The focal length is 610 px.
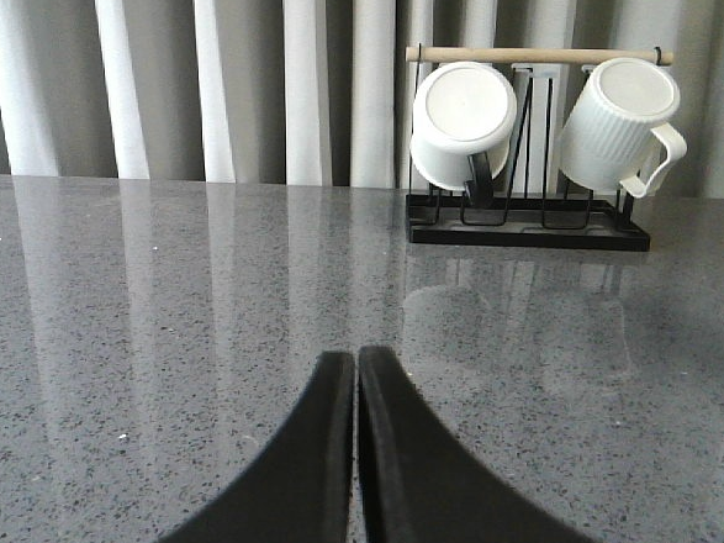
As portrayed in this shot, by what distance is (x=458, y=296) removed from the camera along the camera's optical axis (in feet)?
1.513

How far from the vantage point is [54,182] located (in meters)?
0.744

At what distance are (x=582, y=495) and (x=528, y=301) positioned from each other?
199mm

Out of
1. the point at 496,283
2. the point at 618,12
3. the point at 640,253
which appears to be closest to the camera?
the point at 496,283

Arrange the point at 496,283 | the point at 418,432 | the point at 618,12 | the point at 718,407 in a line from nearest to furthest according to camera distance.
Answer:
the point at 418,432, the point at 718,407, the point at 496,283, the point at 618,12

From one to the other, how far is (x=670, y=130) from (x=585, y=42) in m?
0.275

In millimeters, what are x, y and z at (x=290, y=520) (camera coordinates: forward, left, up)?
(65, 7, -26)

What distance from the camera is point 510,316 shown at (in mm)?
432

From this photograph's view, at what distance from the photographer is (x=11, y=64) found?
72.2 centimetres

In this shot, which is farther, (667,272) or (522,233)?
(522,233)

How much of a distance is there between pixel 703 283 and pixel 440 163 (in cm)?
23.3

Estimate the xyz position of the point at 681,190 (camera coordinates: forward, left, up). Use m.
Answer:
(0.770, -0.405, 0.103)

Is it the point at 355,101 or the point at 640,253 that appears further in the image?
the point at 355,101

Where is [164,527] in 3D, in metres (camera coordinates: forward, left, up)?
(0.256, 0.080, -0.104)

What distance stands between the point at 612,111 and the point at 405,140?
292 millimetres

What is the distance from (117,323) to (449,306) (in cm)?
23.0

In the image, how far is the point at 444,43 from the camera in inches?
27.88

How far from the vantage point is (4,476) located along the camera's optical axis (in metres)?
0.281

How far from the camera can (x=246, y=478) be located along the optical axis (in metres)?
0.074

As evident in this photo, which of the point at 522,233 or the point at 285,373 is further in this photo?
the point at 522,233

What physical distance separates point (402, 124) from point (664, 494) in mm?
539

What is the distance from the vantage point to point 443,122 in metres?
0.495

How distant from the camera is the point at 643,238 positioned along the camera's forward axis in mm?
554
